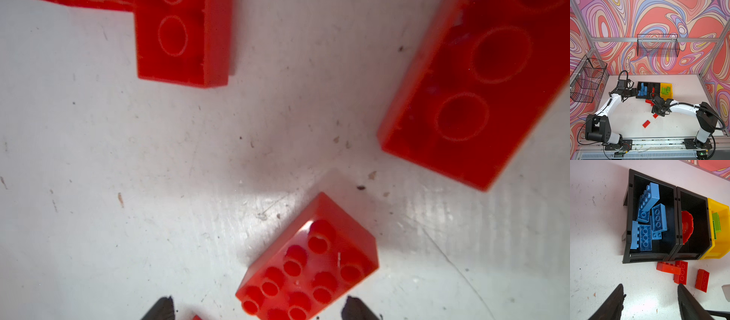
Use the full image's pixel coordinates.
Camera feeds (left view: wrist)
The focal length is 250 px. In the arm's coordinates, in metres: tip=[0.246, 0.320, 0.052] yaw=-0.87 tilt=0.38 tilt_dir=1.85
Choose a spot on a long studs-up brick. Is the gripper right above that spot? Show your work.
Long studs-up brick: pixel (309, 275)
Where the gripper would land: (278, 273)
Gap right in the image ~ 0.013 m
Gap up in the image ~ 0.001 m
Image right, in the arm's axes = (cos(yaw), sin(yaw)) = (cos(-0.87), sin(-0.87)) = (0.645, -0.764)
Image up, in the arm's axes = (-sin(yaw), cos(yaw)) = (0.764, 0.645)
Move = gap right * image right + gap up * image up = 0.013 * (0.645, -0.764) + 0.001 * (0.764, 0.645) = (0.009, -0.009) m
New position = tip + move = (0.246, 0.320) + (0.009, -0.009) = (0.255, 0.311) m
Length of the move = sqrt(0.009**2 + (-0.009)**2) = 0.013 m
Lined up (within 0.02 m)? 0.013 < 0.02, so yes
